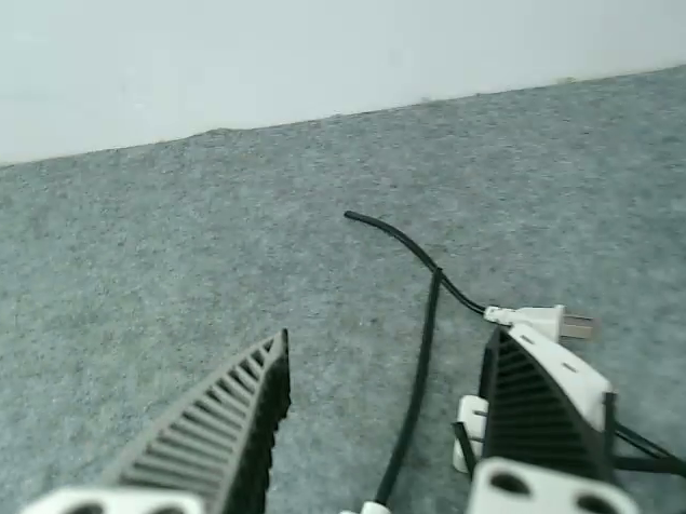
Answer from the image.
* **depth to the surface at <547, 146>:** 361 mm
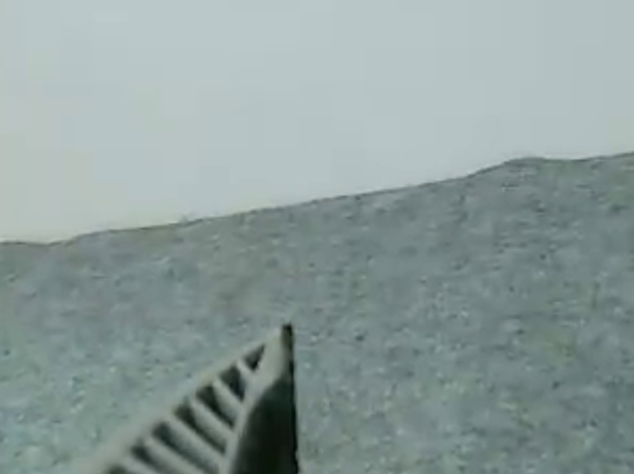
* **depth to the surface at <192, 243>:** 518 mm
